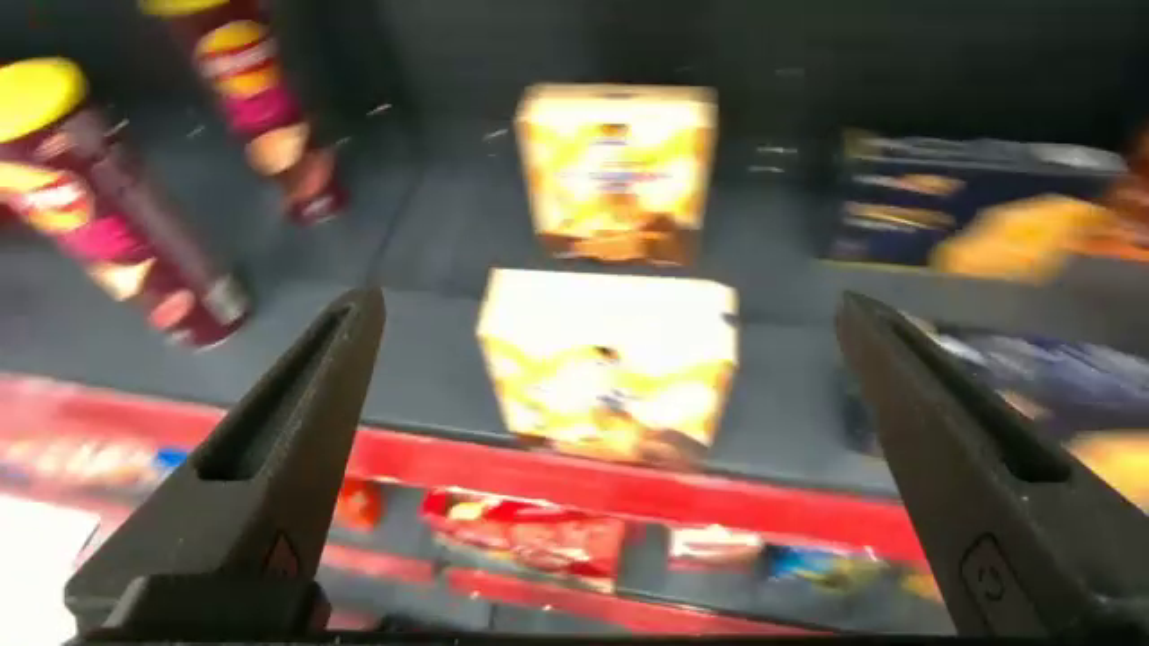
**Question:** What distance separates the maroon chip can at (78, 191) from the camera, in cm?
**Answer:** 34.6 cm

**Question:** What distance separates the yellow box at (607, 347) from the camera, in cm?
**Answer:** 27.1 cm

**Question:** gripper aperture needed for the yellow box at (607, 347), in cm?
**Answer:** 12.0 cm

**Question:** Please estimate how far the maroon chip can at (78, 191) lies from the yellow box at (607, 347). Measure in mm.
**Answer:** 330 mm

